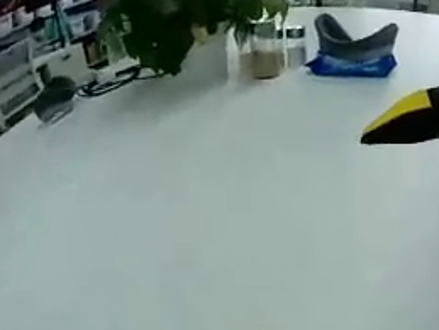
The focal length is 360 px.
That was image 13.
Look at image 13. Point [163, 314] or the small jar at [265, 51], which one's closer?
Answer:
Point [163, 314], I think.
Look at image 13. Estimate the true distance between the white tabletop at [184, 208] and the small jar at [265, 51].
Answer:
I'd say 45.2 cm.
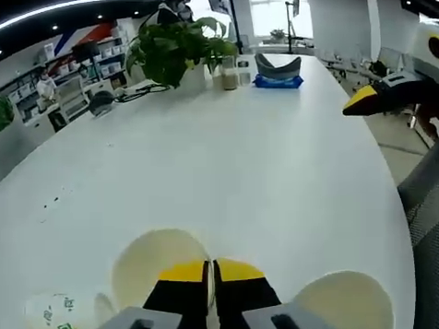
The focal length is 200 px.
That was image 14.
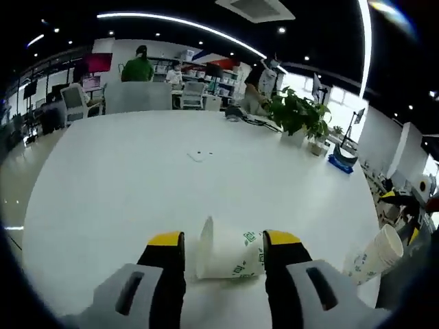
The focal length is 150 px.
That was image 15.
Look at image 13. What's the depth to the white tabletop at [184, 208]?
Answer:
That's 39.9 cm.
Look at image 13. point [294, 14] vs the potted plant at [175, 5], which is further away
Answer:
Looks like point [294, 14].
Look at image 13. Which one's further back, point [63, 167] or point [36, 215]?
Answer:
Probably point [63, 167].
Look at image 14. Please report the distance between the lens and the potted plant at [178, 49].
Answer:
52.7 cm.
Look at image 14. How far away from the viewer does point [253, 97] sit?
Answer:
That's 57.1 cm.
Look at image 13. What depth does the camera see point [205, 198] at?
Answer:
The depth is 40.4 cm.
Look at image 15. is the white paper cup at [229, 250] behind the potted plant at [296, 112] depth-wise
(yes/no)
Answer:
No.
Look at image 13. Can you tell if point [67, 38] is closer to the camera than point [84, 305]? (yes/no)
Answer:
No.
